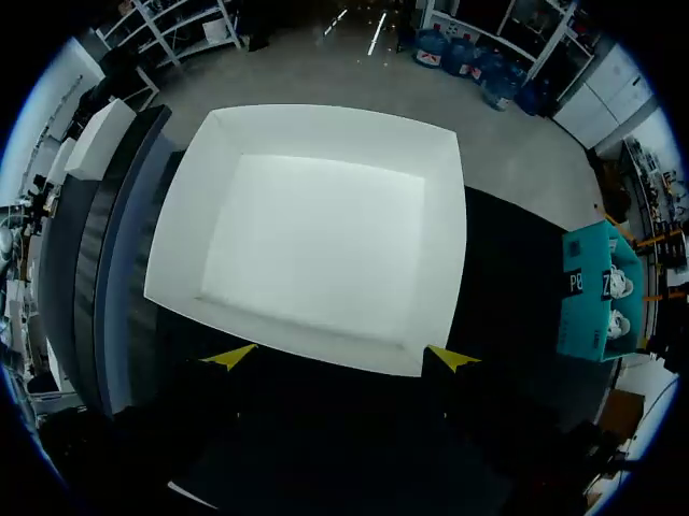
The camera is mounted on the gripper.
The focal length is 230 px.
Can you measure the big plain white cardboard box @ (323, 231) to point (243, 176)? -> The straight-line distance between the big plain white cardboard box @ (323, 231) and point (243, 176) is 19.5 centimeters.
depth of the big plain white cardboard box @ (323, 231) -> The big plain white cardboard box @ (323, 231) sits 36.6 centimeters from the camera.
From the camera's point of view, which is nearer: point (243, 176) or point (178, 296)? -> Out of point (243, 176) and point (178, 296), closest to the camera is point (178, 296).
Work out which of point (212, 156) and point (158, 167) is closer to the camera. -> Of point (212, 156) and point (158, 167), the one in front from the camera's view is point (212, 156).
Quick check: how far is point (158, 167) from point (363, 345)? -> The distance from point (158, 167) to point (363, 345) is 63.9 centimeters.
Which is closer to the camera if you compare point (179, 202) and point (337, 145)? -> The nearer to the camera, of point (179, 202) and point (337, 145), is point (179, 202).
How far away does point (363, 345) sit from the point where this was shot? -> The distance from the camera to point (363, 345) is 31.6 centimeters.
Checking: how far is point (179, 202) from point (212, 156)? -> The vector from point (179, 202) to point (212, 156) has a length of 10.0 centimeters.
